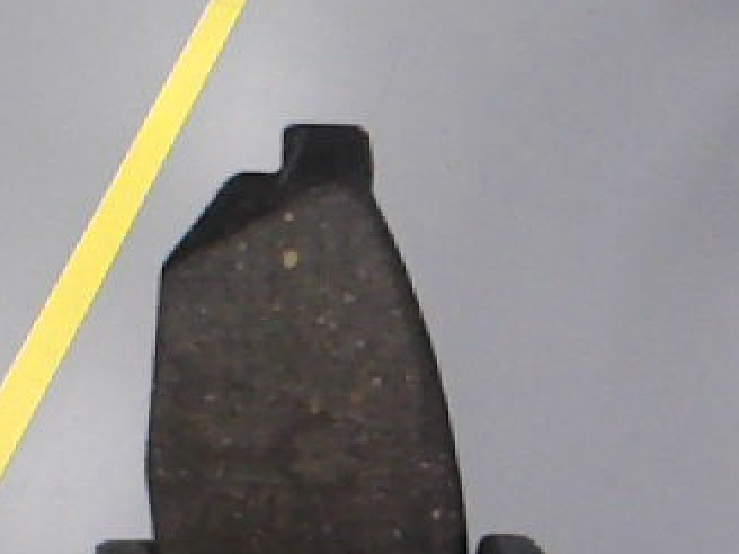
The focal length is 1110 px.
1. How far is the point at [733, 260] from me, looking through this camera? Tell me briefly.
Depth: 1.43m.
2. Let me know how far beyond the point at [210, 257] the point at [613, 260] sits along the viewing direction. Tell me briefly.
Looks like 1.31m.
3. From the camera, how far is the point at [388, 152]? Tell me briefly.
It's 1.52m away.
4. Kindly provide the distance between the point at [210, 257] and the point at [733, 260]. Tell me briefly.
They're about 1.39m apart.
